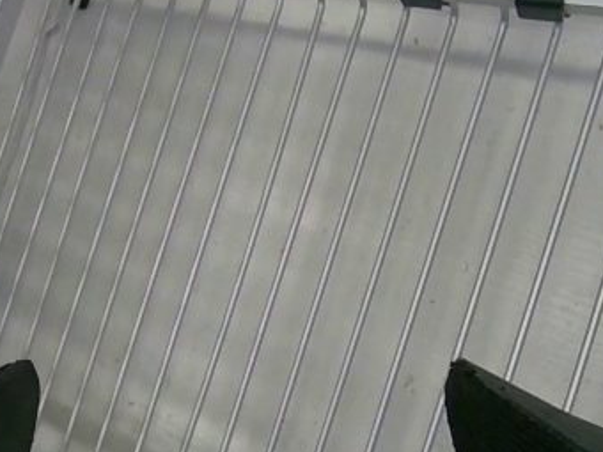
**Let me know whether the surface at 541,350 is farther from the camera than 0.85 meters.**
No

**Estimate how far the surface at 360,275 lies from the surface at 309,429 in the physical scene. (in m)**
0.088

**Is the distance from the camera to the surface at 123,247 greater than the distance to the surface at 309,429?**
Yes

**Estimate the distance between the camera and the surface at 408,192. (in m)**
0.382

